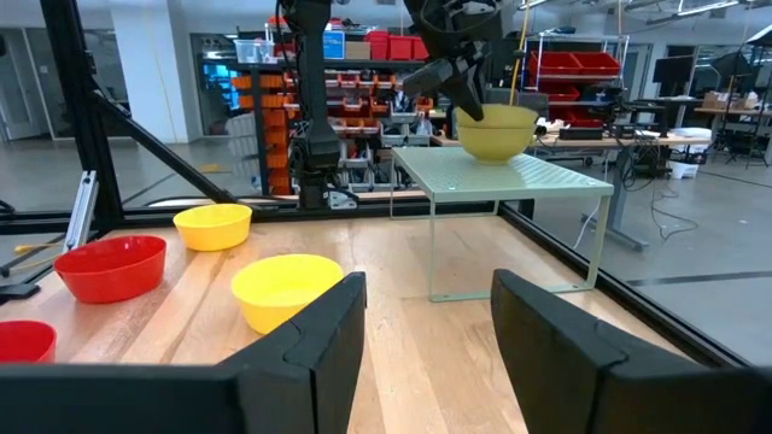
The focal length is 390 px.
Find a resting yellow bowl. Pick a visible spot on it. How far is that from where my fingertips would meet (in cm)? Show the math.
Where the fingertips would meet: at (424, 285), depth: about 10.9 cm
Resting yellow bowl: at (497, 138), depth: about 53.3 cm
Ahead = object depth - fingertip depth = 53.3 - 10.9 = 42.4 cm
Right of the fingertips: about 14.1 cm
Down from the fingertips: about -12.9 cm
Straight-line distance = sqrt(ahead^2 + right^2 + down^2) = sqrt(42.4^2 + 14.1^2 + (-12.9)^2) = 46.5 cm
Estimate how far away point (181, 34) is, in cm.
458.6
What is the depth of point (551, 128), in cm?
260.7
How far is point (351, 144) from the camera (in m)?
2.35
